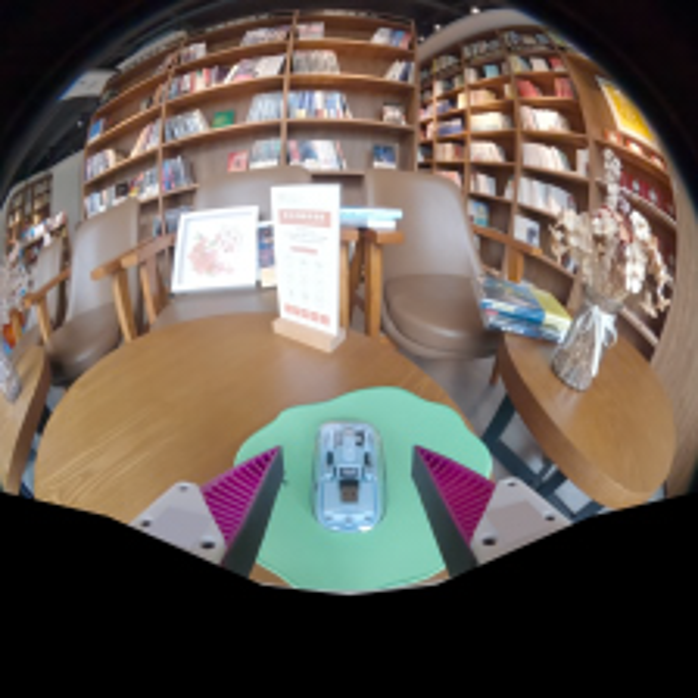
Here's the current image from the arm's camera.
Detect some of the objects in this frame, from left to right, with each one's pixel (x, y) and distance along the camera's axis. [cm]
1. white picture frame: [213, 247]; 78.2 cm
2. brown leather chair: [241, 188]; 80.7 cm
3. white menu sign: [306, 219]; 30.3 cm
4. book: [384, 154]; 156.7 cm
5. green placemat: [403, 549]; 16.4 cm
6. brown leather chair: [431, 310]; 72.8 cm
7. book: [478, 210]; 245.4 cm
8. book: [509, 297]; 47.4 cm
9. book: [525, 229]; 179.5 cm
10. stack of magazines: [528, 310]; 43.5 cm

